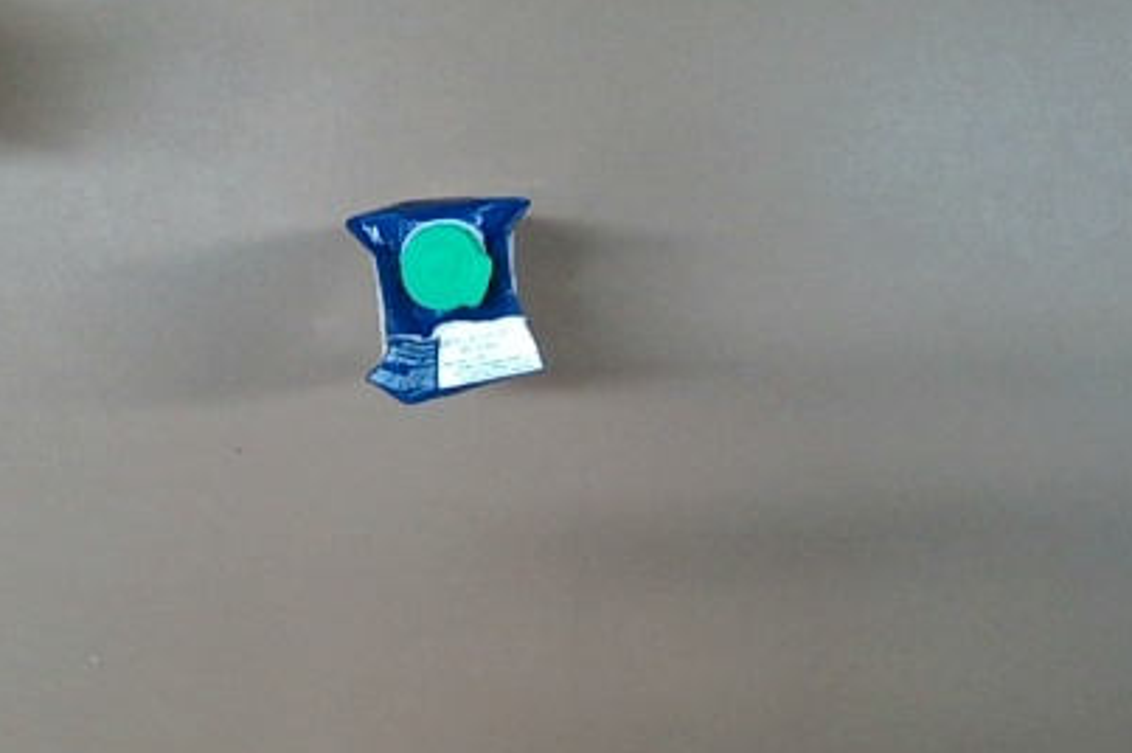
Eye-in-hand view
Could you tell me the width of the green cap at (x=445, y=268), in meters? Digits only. 0.034
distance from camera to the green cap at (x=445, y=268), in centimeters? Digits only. 39.3
